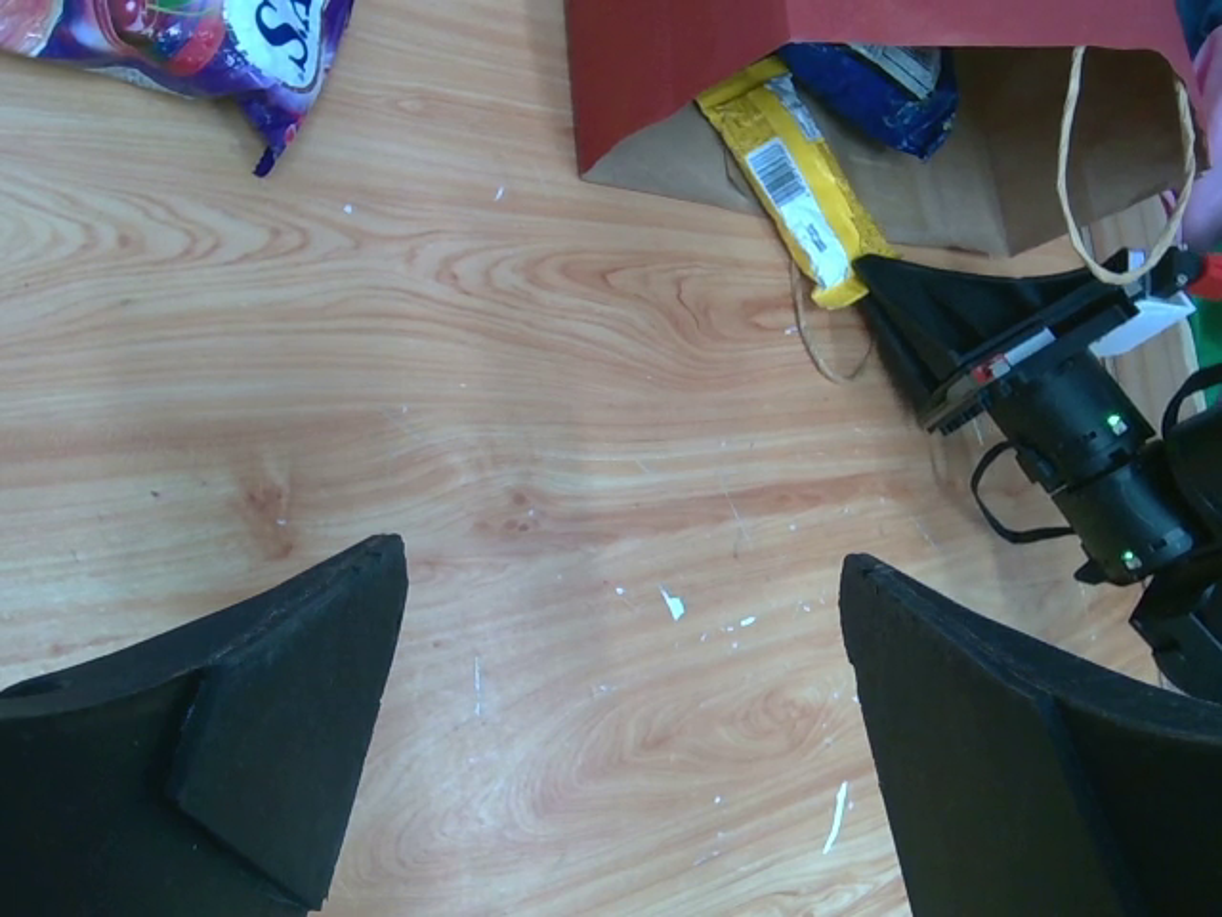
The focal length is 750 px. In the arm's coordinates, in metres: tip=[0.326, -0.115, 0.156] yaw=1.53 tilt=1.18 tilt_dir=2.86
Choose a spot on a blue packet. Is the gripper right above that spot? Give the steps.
Blue packet: pixel (898, 94)
Spot straight below the gripper: (422, 593)
Error right in the image ≈ 0.217 m
Error up in the image ≈ 0.274 m
Image right, in the arm's axes = (cos(yaw), sin(yaw)) = (cos(1.53), sin(1.53)) = (0.041, 0.999)
Image up, in the arm's axes = (-sin(yaw), cos(yaw)) = (-0.999, 0.041)
Move = error right · image right + error up · image up = 0.217 · (0.041, 0.999) + 0.274 · (-0.999, 0.041) = (-0.265, 0.228) m
New position = tip + move = (0.326, -0.115) + (-0.265, 0.228) = (0.061, 0.113) m
Distance to move = √((-0.265)² + 0.228²) = 0.350 m
Lined up (within 0.02 m)? 0.350 ≥ 0.02, so no
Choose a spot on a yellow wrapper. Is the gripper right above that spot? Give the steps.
Yellow wrapper: pixel (757, 113)
Spot straight below the gripper: (422, 593)
Error right in the image ≈ 0.143 m
Error up in the image ≈ 0.250 m
Image right, in the arm's axes = (cos(yaw), sin(yaw)) = (cos(1.53), sin(1.53)) = (0.041, 0.999)
Image up, in the arm's axes = (-sin(yaw), cos(yaw)) = (-0.999, 0.041)
Move = error right · image right + error up · image up = 0.143 · (0.041, 0.999) + 0.250 · (-0.999, 0.041) = (-0.244, 0.153) m
New position = tip + move = (0.326, -0.115) + (-0.244, 0.153) = (0.082, 0.038) m
Distance to move = √((-0.244)² + 0.153²) = 0.288 m
Lined up (within 0.02 m)? 0.288 ≥ 0.02, so no
